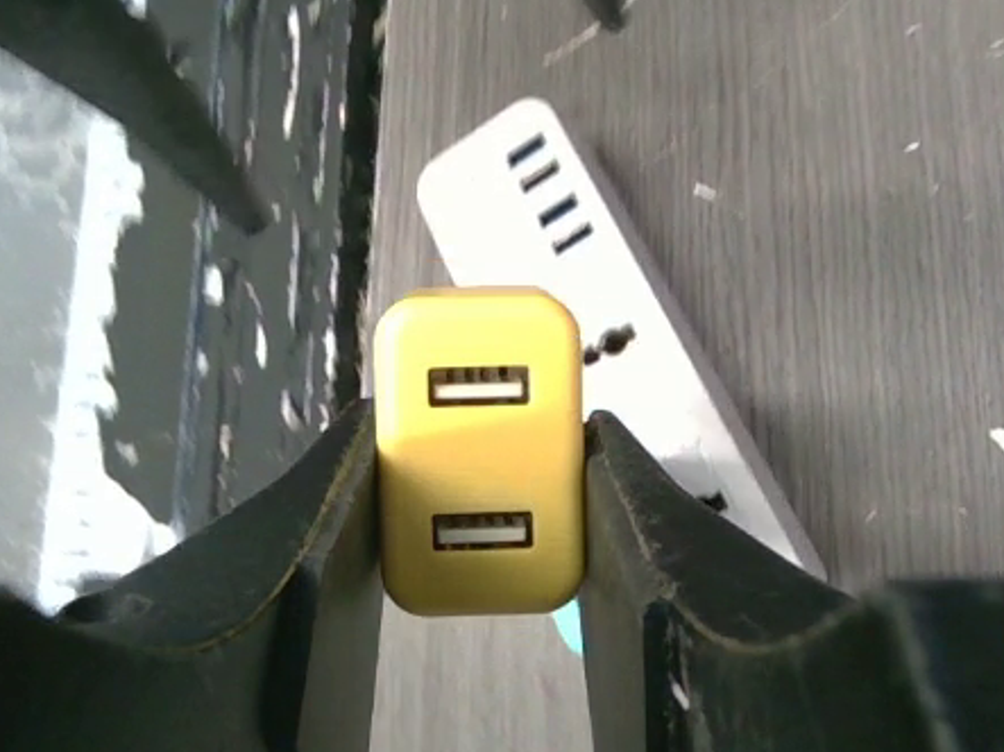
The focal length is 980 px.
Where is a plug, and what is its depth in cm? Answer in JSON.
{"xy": [474, 345], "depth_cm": 12.0}
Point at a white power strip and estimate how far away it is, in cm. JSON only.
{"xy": [522, 209], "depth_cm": 27.8}
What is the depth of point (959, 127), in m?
0.260
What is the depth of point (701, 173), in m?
0.289
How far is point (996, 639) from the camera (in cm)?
3.2
